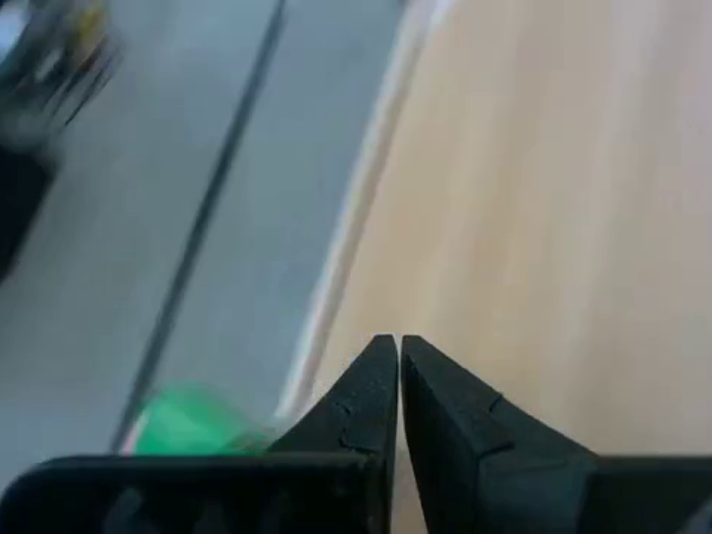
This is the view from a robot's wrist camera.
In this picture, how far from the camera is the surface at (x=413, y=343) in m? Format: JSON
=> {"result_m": 0.101}
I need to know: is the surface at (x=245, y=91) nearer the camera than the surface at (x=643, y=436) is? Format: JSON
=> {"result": false}
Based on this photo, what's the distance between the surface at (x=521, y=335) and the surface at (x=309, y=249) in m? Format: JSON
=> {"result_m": 1.148}
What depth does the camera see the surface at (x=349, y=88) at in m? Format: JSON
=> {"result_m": 1.479}
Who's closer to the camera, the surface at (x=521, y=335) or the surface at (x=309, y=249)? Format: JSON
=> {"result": "surface at (x=521, y=335)"}
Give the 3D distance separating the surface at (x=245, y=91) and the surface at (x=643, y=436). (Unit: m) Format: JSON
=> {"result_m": 1.743}
